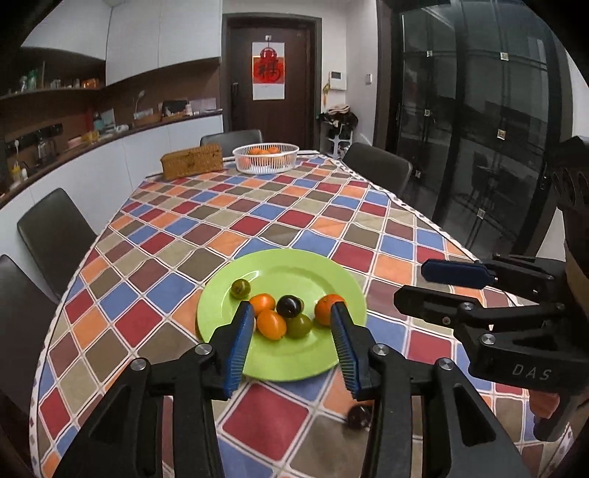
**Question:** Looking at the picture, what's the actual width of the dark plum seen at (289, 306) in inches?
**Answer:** 1.2 inches

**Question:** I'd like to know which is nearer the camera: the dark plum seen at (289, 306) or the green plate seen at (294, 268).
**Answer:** The dark plum

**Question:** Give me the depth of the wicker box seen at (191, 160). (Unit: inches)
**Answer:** 31.0 inches

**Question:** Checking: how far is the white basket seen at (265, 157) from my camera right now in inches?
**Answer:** 29.5 inches

